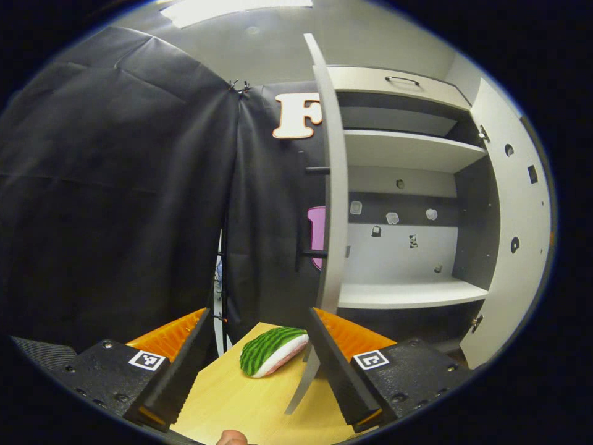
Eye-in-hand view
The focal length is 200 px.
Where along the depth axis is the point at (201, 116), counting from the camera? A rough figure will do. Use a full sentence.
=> Judging by eye, the point at (201, 116) is 56 centimeters from the camera.
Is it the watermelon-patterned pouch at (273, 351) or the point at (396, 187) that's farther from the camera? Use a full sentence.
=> Comparing the point at (396, 187) and the watermelon-patterned pouch at (273, 351), the more distant object is the point at (396, 187).
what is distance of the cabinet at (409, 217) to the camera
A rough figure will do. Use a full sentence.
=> The distance from the camera to the cabinet at (409, 217) is 61 centimeters.
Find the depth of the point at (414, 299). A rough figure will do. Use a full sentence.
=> Relative to the camera, the point at (414, 299) sits at a depth of 35 centimeters.
